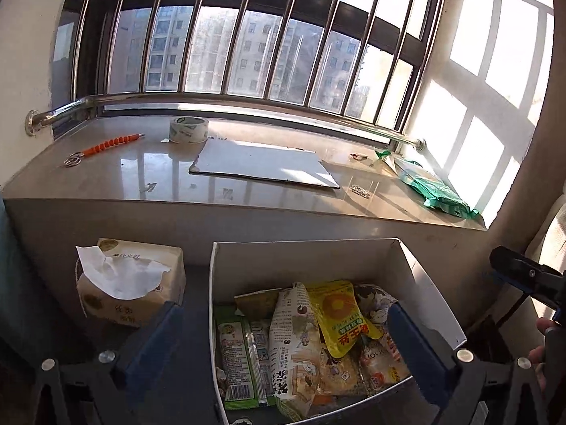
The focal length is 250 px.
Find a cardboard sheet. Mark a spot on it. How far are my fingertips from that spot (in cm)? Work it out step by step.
Where the fingertips would meet: at (286, 296), depth ≈ 13.1 cm
Cardboard sheet: at (263, 164), depth ≈ 47.8 cm
Ahead = object depth - fingertip depth = 47.8 - 13.1 = 34.7 cm
Right of the fingertips ≈ -4.7 cm
Down from the fingertips ≈ -16.7 cm
Distance = √(ahead² + right² + down²) = √(34.7² + (-4.7)² + (-16.7)²) = 38.8 cm
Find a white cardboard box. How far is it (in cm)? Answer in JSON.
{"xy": [429, 287], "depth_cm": 30.2}
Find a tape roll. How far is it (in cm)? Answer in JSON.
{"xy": [187, 129], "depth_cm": 49.4}
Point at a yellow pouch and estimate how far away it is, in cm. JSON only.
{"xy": [340, 315], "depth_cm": 32.9}
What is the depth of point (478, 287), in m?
0.787
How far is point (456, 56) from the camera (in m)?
0.565
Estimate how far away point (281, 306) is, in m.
0.296
